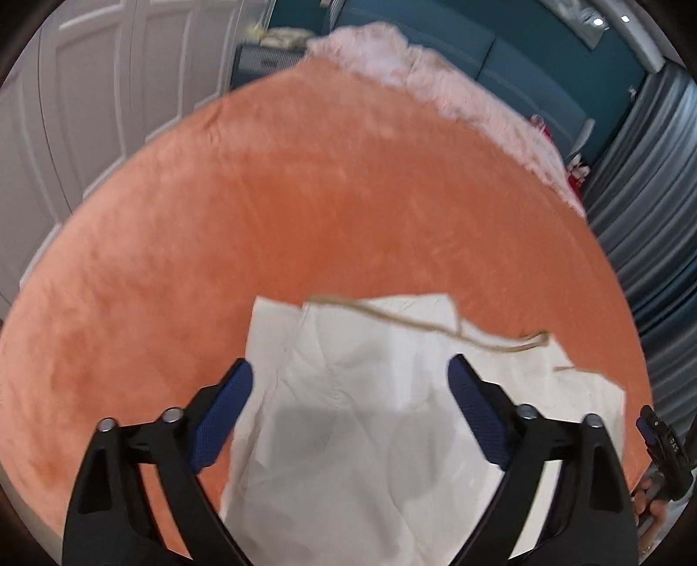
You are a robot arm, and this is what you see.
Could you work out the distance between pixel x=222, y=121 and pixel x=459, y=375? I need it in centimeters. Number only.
49.5
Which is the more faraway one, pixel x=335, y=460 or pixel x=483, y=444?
pixel x=335, y=460
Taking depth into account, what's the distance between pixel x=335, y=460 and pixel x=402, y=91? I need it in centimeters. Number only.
126.2
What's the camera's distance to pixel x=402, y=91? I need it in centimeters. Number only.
94.0
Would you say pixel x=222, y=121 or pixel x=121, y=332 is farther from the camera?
pixel x=222, y=121
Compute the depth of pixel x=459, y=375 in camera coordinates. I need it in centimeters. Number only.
9.7
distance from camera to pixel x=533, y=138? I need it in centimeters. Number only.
104.5
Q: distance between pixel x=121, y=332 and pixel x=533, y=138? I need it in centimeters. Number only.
170.0
